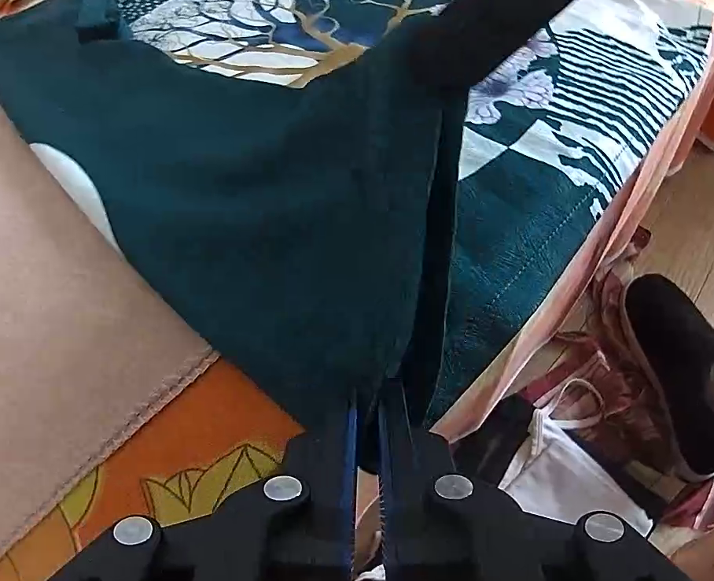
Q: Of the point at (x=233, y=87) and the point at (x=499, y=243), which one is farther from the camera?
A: The point at (x=233, y=87)
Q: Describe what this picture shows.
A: A black gripper holds the edge of a dark green piece of fabric over a bed-like surface covered in patterned cloth, with a dark shoe and other items on the floor to the right.
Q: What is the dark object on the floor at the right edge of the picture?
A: A dark shoe or slipper
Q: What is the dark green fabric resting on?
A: It is lying over brightly patterned fabrics on what looks like a bed.
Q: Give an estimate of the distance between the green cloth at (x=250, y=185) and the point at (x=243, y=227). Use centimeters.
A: 1.8 cm
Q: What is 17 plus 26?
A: 43
